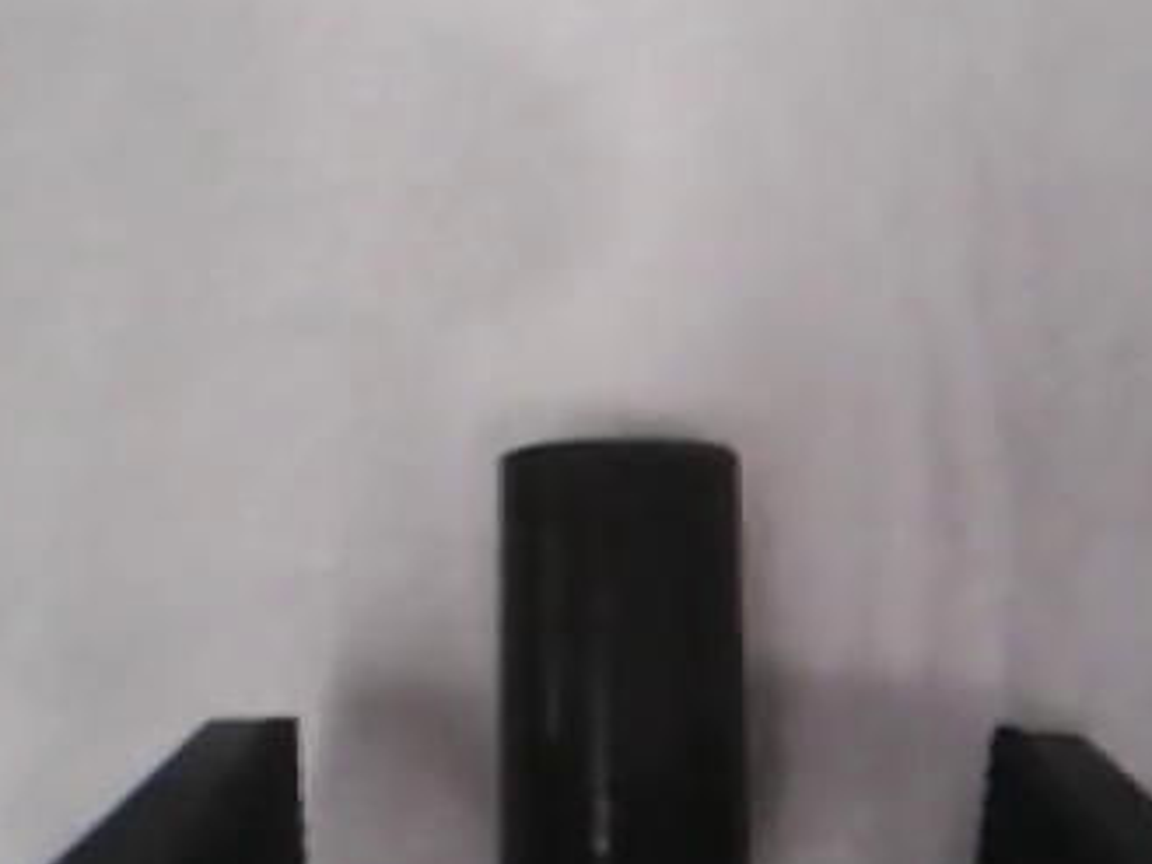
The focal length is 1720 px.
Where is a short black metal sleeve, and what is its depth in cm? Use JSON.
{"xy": [625, 666], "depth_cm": 11.5}
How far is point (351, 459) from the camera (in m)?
0.132
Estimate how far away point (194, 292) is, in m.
0.135
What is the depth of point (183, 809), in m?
0.099
